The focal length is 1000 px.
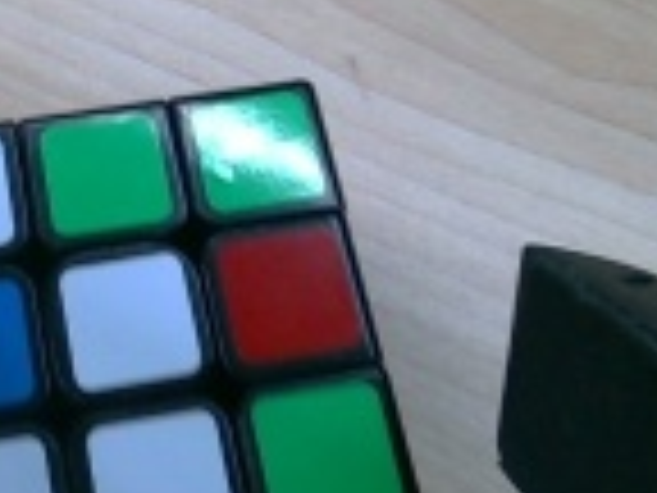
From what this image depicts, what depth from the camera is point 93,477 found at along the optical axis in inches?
4.11

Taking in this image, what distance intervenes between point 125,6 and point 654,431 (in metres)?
0.134

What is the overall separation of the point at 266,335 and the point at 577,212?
0.094 metres

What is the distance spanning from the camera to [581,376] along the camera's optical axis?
0.094 metres

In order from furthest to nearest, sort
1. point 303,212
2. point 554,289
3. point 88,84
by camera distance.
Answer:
1. point 88,84
2. point 303,212
3. point 554,289

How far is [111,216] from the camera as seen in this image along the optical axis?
11.4cm

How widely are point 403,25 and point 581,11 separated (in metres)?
0.035

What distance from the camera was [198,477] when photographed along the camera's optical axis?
0.107m

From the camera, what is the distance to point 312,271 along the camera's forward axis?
0.117 metres

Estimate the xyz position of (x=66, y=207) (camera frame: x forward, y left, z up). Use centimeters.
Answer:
(11.3, 3.0, 0.5)

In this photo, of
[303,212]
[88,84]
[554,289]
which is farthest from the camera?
[88,84]

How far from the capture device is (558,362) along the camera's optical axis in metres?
0.097

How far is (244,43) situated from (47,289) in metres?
0.092

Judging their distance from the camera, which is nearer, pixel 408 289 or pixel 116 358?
pixel 116 358

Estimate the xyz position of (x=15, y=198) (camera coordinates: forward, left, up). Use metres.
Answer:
(0.112, 0.036, 0.006)

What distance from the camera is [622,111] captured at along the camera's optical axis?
7.91 inches

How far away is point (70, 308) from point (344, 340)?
0.031 meters

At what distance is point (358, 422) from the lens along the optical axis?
0.371 feet

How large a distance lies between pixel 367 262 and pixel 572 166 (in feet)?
0.140

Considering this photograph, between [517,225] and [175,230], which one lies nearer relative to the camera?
[175,230]

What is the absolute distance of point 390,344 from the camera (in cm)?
17.6

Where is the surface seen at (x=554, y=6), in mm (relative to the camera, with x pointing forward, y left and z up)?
(206, -41, 46)

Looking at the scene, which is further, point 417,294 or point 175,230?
point 417,294
